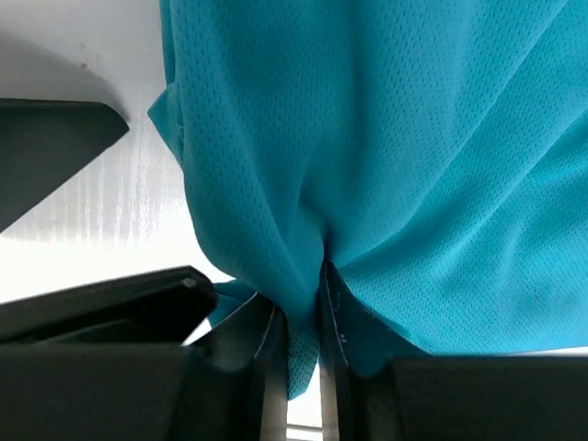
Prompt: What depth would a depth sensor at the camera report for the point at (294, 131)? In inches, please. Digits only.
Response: 5.0

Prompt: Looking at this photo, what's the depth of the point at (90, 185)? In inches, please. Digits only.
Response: 6.9

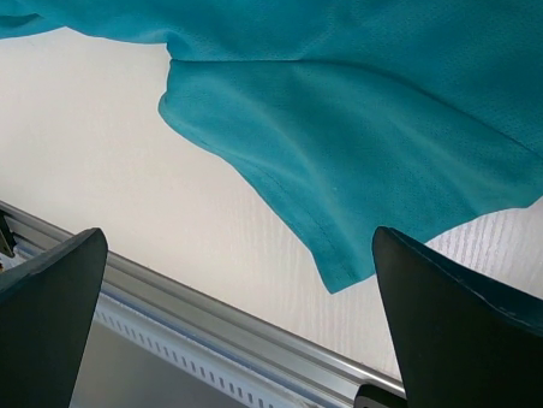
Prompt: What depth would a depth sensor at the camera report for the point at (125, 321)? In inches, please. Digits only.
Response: 18.5

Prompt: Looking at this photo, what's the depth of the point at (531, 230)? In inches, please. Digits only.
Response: 8.1

